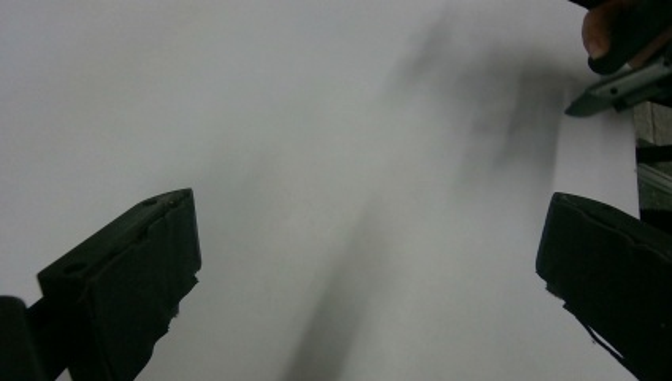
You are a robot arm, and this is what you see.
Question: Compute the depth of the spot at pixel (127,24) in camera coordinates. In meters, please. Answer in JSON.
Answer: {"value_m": 0.235}

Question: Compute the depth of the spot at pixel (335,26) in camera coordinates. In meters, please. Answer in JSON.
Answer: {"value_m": 0.276}

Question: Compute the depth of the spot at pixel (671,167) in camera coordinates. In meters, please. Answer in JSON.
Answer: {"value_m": 1.053}

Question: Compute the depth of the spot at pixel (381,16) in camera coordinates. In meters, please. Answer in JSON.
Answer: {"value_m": 0.293}

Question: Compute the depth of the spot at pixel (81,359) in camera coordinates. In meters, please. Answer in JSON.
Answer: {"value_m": 0.058}

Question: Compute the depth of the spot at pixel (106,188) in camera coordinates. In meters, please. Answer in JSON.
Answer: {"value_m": 0.177}

